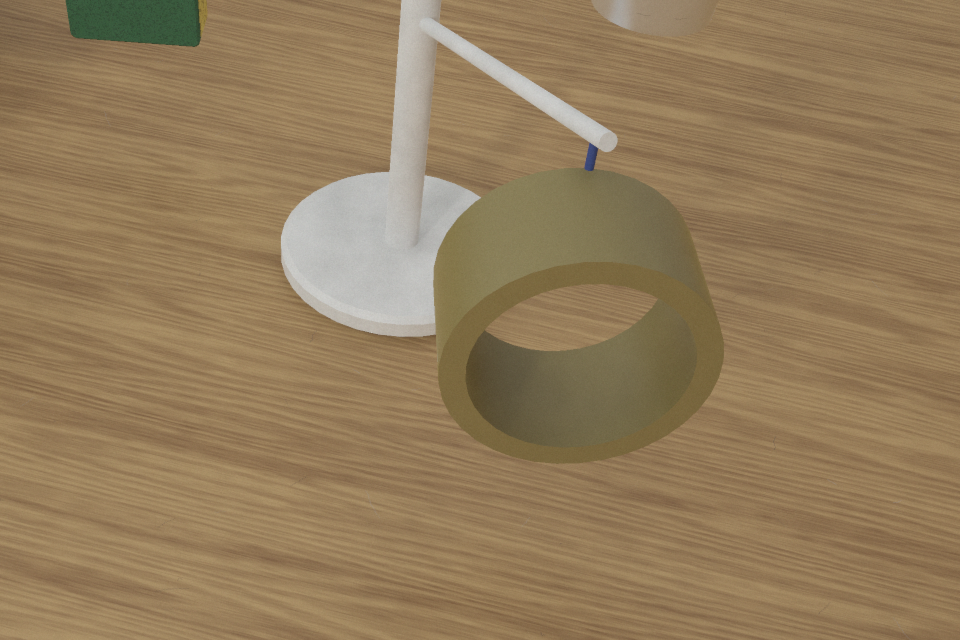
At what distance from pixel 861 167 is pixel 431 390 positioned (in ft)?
1.140

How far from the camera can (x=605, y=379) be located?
41.8cm

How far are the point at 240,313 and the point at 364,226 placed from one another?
8.3cm

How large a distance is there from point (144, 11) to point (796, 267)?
378 mm

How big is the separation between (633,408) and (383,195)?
0.264 m

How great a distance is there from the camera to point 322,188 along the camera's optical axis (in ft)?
2.034

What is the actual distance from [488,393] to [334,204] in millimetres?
244

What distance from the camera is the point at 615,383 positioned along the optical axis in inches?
16.30

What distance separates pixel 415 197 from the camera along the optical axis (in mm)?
569

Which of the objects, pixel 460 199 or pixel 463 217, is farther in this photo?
pixel 460 199

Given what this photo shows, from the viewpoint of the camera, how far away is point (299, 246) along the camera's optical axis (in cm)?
58.2

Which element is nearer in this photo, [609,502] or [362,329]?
[609,502]

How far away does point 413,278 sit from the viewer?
0.574 metres

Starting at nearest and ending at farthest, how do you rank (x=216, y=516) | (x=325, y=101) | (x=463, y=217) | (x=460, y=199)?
(x=463, y=217), (x=216, y=516), (x=460, y=199), (x=325, y=101)

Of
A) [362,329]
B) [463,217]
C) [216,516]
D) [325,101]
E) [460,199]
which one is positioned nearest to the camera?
[463,217]

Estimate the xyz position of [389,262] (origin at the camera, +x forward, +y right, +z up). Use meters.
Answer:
(0.581, -0.046, 0.029)

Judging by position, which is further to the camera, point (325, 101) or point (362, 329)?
point (325, 101)

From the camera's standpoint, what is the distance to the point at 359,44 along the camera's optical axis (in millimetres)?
764

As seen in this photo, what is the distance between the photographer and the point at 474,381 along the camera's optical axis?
1.283 feet

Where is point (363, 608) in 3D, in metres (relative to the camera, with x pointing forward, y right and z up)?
(0.447, -0.046, -0.113)

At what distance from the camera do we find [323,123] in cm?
69.1

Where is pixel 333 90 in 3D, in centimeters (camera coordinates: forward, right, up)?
(71.9, -9.3, 14.5)
